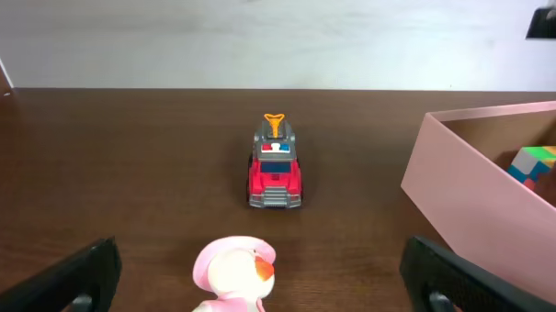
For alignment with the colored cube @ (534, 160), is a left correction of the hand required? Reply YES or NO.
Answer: NO
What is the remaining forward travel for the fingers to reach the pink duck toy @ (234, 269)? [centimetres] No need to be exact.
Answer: In the pointing direction, the distance still to close between the jaws and the pink duck toy @ (234, 269) is 9 cm.
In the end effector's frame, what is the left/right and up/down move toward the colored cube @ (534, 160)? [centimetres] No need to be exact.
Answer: The alignment correction needed for the colored cube @ (534, 160) in the gripper frame is 31 cm to the right and 9 cm down.
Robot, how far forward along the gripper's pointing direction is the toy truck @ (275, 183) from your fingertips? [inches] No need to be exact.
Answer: In the pointing direction, the distance still to close between the jaws and the toy truck @ (275, 183) is 8 in.
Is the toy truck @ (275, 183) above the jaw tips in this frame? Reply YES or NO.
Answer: YES.
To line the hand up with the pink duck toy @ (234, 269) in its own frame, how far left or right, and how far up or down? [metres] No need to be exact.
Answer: The sideways and vertical offset from the gripper's axis to the pink duck toy @ (234, 269) is 0.02 m to the left and 0.11 m down.
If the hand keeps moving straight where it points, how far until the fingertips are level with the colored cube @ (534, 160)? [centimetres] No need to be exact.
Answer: Moving straight along its axis, the tool tip reaches the level of the colored cube @ (534, 160) after 22 cm.
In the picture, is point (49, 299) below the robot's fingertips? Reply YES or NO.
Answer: YES.
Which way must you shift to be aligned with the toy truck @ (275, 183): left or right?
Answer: With the gripper as reference, the toy truck @ (275, 183) sits to the right.
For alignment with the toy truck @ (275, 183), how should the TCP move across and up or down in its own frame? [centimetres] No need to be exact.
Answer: To center the toy truck @ (275, 183) on the tool axis, the gripper moves 1 cm to the right and 11 cm down.
